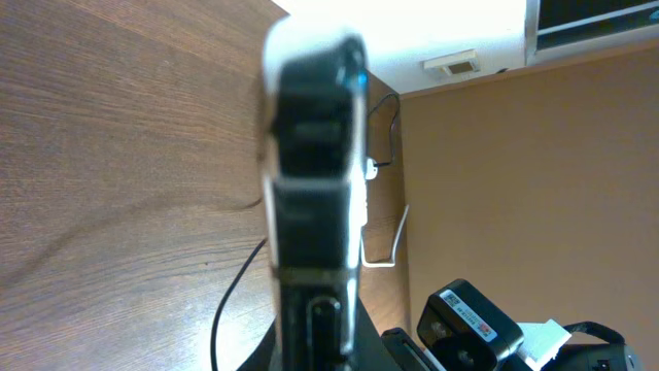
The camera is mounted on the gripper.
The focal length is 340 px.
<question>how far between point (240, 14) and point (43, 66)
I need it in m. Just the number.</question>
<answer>0.276</answer>
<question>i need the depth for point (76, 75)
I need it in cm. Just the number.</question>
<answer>30.1</answer>
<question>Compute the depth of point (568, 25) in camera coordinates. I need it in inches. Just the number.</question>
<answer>28.3</answer>
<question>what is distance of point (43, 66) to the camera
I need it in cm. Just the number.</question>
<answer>28.1</answer>
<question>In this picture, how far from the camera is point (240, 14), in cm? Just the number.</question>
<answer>48.5</answer>
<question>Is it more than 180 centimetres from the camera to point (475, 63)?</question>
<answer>nope</answer>
